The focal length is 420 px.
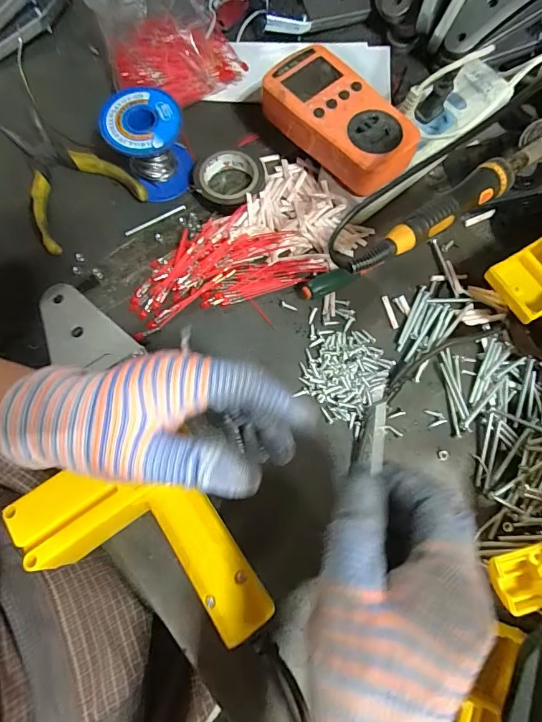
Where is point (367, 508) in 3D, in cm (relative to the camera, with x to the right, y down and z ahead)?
(4.4, 6.7, 18.8)

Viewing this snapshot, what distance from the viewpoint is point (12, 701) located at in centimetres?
26.3

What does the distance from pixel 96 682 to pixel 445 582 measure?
29.6 centimetres

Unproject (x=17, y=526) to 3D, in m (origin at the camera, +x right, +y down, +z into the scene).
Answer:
(-0.149, 0.097, 0.248)

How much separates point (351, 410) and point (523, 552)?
13.9 centimetres

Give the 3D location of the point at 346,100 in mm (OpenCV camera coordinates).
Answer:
(59, -204, 323)

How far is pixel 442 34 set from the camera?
1.278 feet

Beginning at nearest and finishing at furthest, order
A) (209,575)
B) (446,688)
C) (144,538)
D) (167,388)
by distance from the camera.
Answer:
(446,688) < (167,388) < (209,575) < (144,538)

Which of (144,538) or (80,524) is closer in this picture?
(80,524)

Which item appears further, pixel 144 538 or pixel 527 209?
pixel 527 209

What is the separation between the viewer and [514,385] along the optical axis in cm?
33.1

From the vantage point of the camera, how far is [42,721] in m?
0.281

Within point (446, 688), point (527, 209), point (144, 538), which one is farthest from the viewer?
point (527, 209)

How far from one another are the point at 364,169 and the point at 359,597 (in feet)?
0.923

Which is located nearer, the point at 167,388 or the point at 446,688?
the point at 446,688

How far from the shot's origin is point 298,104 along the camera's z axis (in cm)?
32.2

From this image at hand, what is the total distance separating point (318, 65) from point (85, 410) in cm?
32.3

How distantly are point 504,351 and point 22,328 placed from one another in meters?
0.385

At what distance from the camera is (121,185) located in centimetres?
37.0

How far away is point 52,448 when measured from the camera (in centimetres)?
20.2

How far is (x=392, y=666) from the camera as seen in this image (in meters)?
0.149

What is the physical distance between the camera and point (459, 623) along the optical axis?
14.9cm

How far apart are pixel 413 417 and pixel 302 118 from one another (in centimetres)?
24.8
